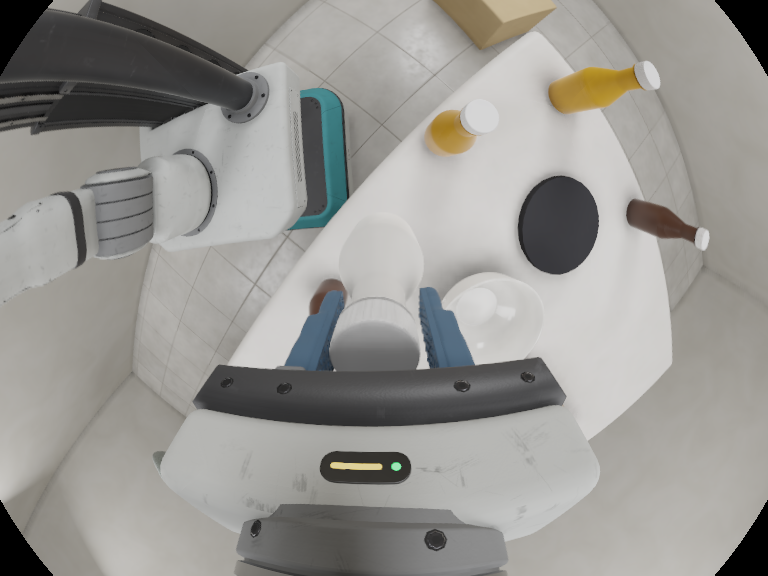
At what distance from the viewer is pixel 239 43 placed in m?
0.62

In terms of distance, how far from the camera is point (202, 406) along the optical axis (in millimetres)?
61

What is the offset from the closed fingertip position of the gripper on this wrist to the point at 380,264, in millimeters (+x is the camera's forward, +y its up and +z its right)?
(-22, 22, 0)

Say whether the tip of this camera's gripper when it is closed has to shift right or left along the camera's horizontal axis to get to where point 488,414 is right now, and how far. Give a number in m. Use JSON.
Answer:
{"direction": "right", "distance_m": 0.028}

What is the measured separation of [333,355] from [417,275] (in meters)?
0.09

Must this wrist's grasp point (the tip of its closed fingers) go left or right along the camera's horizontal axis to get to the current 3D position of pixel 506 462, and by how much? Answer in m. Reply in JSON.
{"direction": "right", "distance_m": 0.027}

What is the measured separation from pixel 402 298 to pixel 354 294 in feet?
0.07

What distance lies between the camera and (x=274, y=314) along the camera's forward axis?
1.519 ft

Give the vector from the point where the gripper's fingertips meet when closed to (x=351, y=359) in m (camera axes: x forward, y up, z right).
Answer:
(-0.069, -0.017, -0.010)

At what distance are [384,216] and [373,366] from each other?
5.61 inches

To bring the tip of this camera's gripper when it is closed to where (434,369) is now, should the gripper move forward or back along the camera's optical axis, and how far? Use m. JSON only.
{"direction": "back", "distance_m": 0.089}

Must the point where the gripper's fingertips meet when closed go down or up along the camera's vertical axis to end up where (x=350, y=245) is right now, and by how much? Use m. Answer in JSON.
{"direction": "up", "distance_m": 0.037}

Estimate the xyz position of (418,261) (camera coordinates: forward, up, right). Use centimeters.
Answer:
(17.1, 1.7, 2.3)

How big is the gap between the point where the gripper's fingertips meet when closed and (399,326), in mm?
75

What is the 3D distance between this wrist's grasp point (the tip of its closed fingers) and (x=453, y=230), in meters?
0.27

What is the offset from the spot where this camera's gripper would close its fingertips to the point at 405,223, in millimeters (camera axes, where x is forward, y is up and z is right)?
(54, 64, 20)

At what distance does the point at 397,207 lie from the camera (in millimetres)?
380

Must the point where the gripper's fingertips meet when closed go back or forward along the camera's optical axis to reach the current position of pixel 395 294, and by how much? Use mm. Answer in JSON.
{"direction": "back", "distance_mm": 45}

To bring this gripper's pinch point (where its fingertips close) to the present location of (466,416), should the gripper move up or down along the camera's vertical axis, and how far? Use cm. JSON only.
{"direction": "down", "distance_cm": 2.2}

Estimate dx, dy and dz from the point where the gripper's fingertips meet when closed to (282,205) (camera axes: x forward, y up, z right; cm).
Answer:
(21.6, 13.9, -15.8)
